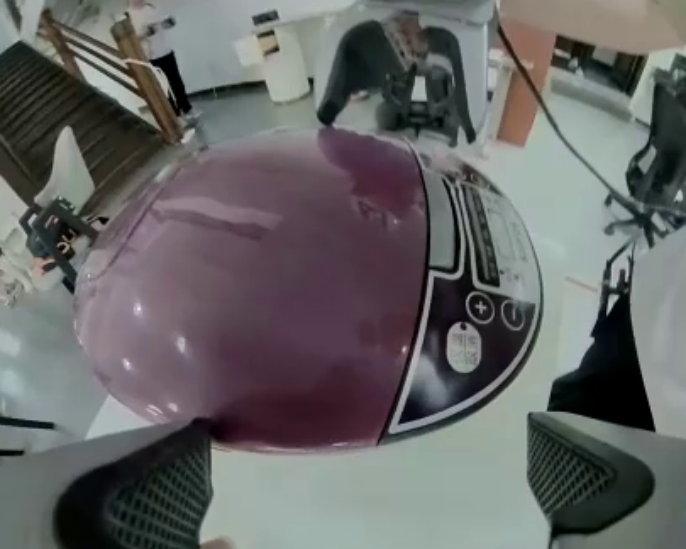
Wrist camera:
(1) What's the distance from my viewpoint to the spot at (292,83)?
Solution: Its depth is about 2144 millimeters.
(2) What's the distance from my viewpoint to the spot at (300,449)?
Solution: Its depth is about 84 millimeters.
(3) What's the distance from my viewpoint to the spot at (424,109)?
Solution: Its depth is about 1566 millimeters.
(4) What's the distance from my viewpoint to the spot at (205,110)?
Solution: Its depth is about 2683 millimeters.
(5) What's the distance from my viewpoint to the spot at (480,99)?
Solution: Its depth is about 141 millimeters.
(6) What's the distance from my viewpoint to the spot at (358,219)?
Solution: Its depth is about 123 millimeters.
